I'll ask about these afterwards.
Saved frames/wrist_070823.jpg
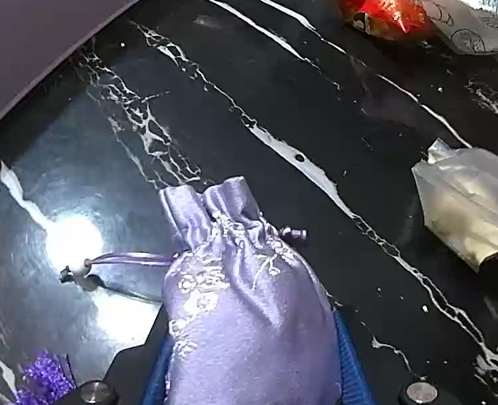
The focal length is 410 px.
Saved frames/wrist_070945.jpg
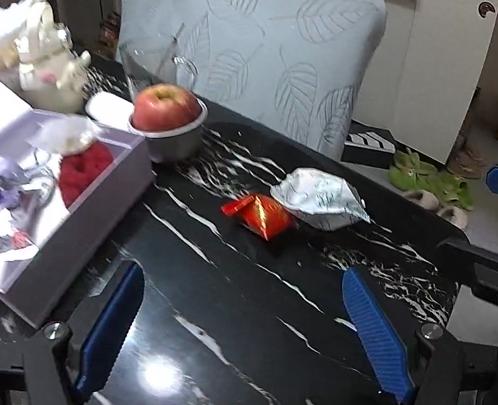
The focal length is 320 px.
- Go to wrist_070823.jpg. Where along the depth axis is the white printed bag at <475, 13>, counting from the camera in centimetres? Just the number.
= 18.7
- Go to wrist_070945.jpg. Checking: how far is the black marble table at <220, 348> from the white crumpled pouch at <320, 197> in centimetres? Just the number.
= 14.9
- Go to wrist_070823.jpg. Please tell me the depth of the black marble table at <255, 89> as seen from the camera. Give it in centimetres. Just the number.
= 19.1
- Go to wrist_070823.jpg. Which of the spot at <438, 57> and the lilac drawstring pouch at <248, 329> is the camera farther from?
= spot at <438, 57>
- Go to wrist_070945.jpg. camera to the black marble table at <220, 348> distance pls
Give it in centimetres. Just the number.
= 23.0
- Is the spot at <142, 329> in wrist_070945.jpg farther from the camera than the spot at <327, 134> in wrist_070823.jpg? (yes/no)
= Yes.
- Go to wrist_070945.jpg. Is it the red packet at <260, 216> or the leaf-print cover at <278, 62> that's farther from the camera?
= leaf-print cover
